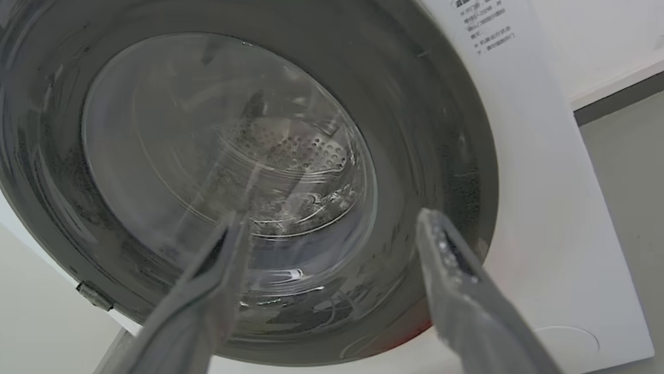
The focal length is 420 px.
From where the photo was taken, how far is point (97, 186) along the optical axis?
45.1cm

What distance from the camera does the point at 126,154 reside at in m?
0.454

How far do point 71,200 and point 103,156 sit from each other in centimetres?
6.3

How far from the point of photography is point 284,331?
518mm

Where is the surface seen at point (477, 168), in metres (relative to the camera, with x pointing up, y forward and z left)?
(0.014, 0.314, -0.107)

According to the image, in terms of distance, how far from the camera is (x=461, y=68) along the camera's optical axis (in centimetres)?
27.4

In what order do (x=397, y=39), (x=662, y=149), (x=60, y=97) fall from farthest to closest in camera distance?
(x=662, y=149) → (x=60, y=97) → (x=397, y=39)

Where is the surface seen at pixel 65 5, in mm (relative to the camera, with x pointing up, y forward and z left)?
(142, 326, 208)

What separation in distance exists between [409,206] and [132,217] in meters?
0.318

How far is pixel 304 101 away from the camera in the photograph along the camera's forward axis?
41.0 cm

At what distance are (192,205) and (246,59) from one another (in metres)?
0.203

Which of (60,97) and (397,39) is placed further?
(60,97)

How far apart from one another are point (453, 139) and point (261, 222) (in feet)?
0.917

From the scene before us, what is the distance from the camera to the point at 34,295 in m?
1.253

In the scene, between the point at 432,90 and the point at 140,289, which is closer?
the point at 432,90

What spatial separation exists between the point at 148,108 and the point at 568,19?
75.3 centimetres

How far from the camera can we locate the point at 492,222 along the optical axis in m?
0.337

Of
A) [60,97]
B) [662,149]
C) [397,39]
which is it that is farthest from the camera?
[662,149]

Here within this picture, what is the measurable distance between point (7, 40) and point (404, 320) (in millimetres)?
449

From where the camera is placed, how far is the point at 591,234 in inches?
15.92

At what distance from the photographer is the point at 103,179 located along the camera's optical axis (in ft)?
1.481

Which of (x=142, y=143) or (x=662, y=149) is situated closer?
(x=142, y=143)

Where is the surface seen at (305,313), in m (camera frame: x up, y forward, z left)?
(-0.152, 0.501, 0.032)
